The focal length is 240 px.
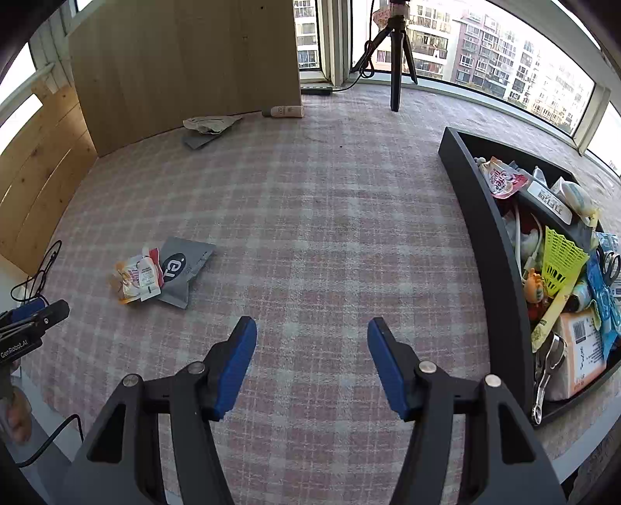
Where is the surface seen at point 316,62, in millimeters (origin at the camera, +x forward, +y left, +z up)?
(425, -11, 471)

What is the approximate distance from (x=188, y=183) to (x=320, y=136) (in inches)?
8.17

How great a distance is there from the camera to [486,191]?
0.645 feet

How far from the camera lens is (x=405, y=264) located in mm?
220

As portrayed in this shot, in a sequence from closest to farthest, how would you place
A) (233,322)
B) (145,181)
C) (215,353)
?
(215,353) < (233,322) < (145,181)

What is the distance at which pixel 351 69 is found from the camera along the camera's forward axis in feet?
1.39

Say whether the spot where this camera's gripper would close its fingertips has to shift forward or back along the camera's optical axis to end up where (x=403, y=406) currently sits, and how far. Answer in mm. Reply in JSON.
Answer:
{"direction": "back", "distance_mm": 68}

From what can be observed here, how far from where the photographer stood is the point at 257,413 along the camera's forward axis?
163 millimetres

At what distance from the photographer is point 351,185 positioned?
273 mm

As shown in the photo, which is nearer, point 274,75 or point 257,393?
point 257,393

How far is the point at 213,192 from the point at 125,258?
152 millimetres

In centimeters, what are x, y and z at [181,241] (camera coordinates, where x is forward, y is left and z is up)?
(24.8, 15.1, 2.1)

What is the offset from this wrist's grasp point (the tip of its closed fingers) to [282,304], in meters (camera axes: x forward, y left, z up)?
(0.079, 0.027, -0.003)

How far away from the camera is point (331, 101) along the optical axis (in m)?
0.39

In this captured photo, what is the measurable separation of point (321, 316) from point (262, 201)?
0.493ft

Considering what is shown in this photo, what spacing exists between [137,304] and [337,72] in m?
0.56

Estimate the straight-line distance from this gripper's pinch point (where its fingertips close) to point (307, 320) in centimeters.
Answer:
7.3

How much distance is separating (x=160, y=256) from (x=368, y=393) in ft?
0.86

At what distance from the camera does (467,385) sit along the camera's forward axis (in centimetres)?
6.4

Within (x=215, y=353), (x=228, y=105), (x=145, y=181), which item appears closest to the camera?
(x=215, y=353)

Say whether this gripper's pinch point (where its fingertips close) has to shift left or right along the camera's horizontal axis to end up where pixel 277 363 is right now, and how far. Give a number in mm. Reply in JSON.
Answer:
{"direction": "left", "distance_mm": 29}

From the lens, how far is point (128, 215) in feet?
0.93

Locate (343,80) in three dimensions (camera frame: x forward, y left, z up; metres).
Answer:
(0.431, -0.073, 0.412)

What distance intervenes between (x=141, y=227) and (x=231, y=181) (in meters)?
0.15

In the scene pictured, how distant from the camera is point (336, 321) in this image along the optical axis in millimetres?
198

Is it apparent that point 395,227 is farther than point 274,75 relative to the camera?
No
